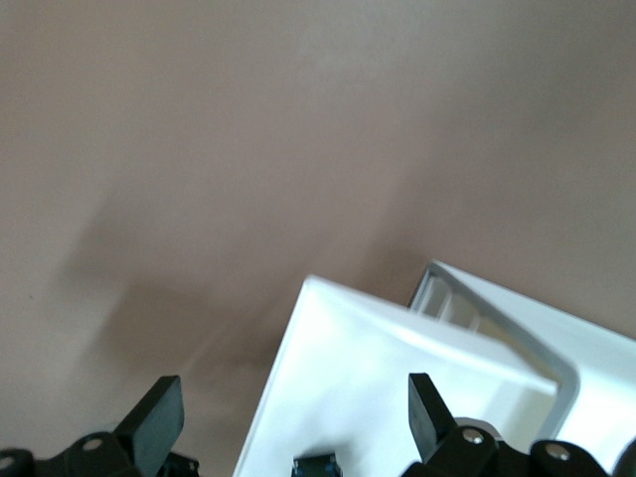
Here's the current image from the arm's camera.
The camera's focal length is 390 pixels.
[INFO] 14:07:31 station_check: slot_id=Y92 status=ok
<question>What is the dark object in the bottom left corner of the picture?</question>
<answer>It is a black gripper finger with a flat, angled tip.</answer>
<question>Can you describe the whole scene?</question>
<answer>A plain beige surface with soft shadows fills most of the view. A white box-like object with a grey-edged part sits at the lower right. Black gripper parts reach in along the bottom edge.</answer>
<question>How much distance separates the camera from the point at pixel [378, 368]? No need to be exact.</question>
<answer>The depth is 28 cm.</answer>
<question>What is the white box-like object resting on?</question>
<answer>A plain beige surface</answer>
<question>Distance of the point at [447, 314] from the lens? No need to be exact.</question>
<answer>Depth: 39 cm.</answer>
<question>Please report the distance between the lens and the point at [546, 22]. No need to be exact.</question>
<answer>It's 43 cm away.</answer>
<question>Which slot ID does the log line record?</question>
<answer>Y92</answer>
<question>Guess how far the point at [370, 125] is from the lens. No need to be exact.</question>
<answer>45 cm, roughly.</answer>
